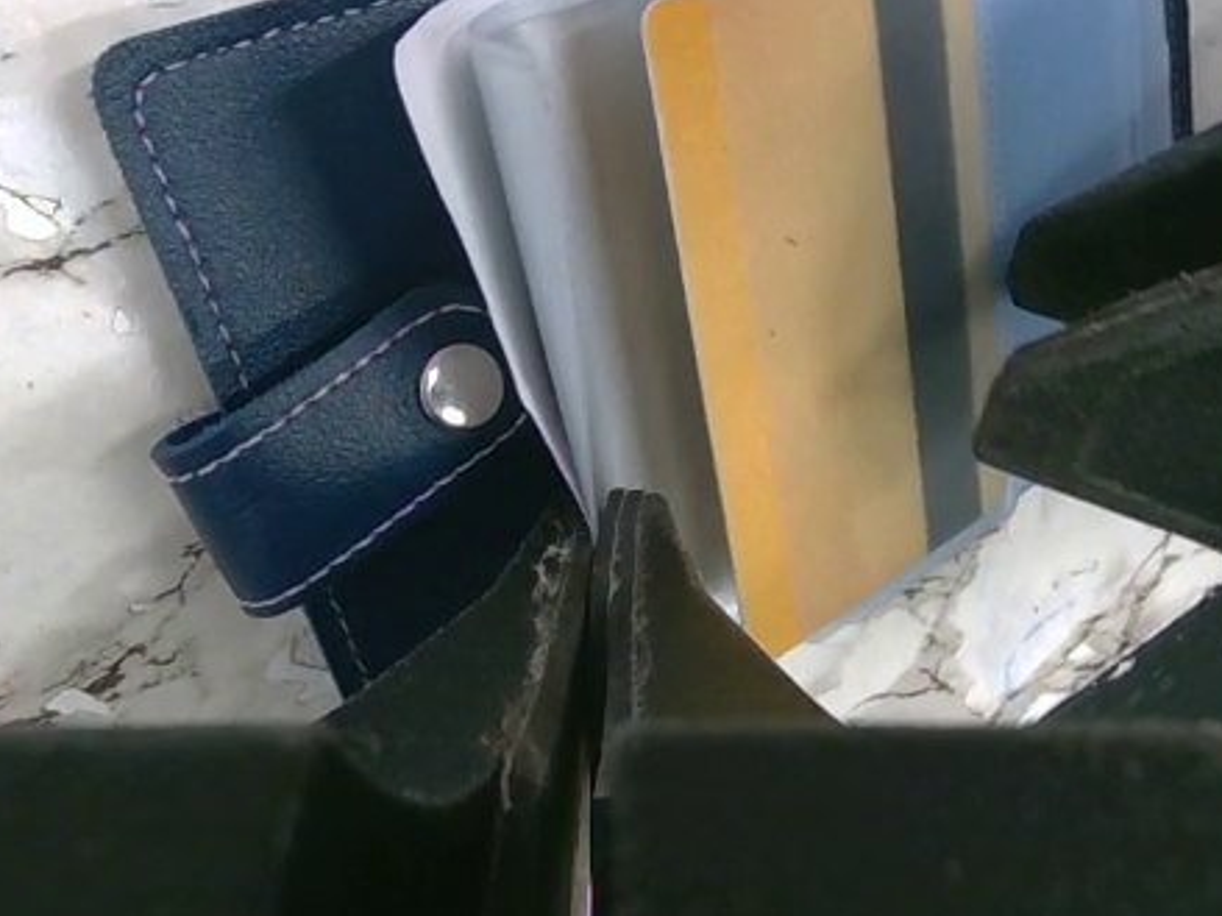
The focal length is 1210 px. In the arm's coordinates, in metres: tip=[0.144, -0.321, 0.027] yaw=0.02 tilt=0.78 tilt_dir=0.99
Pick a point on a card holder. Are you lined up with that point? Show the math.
Card holder: at (263, 157)
Going straight down, the gripper lands at: (561, 480)
Gap right in the image ≈ -0.036 m
Gap up in the image ≈ 0.044 m
Image right, in the arm's axes = (cos(yaw), sin(yaw)) = (cos(0.02), sin(0.02)) = (1.000, 0.020)
Image up, in the arm's axes = (-sin(yaw), cos(yaw)) = (-0.020, 1.000)
Move = gap right × image right + gap up × image up = -0.036 × (1.000, 0.020) + 0.044 × (-0.020, 1.000) = (-0.037, 0.043) m
Target = tip + move = (0.144, -0.321) + (-0.037, 0.043) = (0.107, -0.278) m
Length of the move = √((-0.037)² + 0.043²) = 0.057 m
Lined up (within 0.02 m)? 0.057 ≥ 0.02, so no
